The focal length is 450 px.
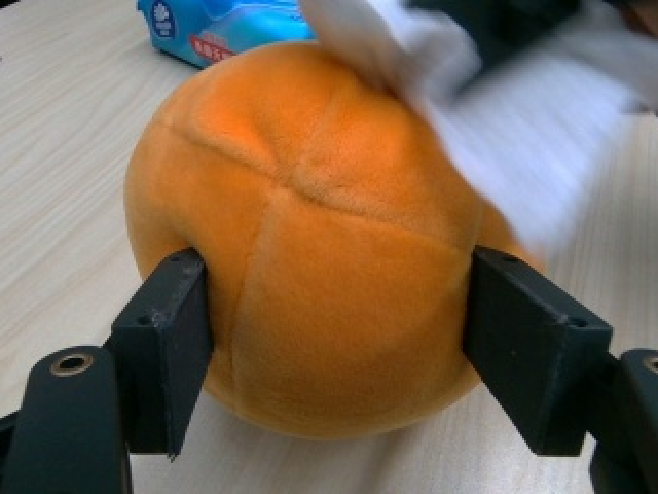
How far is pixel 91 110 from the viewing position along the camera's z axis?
0.302 m

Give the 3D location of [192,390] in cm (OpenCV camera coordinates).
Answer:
(-2.5, 2.6, 8.0)

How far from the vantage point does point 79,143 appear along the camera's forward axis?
0.275m

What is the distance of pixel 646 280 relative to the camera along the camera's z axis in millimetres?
208

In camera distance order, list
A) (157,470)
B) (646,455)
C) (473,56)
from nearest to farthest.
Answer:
(646,455), (473,56), (157,470)

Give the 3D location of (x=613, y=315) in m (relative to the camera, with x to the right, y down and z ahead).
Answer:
(0.119, 0.029, 0.195)

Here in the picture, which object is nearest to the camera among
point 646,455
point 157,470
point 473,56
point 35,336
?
point 646,455

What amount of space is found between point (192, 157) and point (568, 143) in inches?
2.79

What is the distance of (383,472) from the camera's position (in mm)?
152

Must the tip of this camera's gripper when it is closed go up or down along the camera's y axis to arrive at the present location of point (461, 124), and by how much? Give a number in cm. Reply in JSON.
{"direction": "up", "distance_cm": 3.0}

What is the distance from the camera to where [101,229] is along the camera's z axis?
22.5 centimetres

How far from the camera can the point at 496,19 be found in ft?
0.263

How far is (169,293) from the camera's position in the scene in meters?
0.075

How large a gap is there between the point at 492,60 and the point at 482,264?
3.8 centimetres

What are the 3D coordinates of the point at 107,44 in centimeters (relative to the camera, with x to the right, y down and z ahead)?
(-19.1, -17.5, 37.1)

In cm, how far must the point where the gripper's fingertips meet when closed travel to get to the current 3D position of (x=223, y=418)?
8.5

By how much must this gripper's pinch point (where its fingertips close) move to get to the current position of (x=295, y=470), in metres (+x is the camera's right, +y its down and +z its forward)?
(-0.013, 0.069, 0.038)

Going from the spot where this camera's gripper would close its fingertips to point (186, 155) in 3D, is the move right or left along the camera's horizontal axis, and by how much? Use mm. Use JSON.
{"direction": "left", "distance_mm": 30}

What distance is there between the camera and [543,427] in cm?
7.4

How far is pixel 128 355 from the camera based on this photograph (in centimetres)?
6.6

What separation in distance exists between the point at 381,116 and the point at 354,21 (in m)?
0.018

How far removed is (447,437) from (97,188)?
219 millimetres

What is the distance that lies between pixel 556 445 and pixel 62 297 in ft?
0.658

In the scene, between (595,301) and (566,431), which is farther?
(595,301)

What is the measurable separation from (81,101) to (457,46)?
31.5 cm

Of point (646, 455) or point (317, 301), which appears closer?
point (646, 455)

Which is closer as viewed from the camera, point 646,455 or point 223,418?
point 646,455
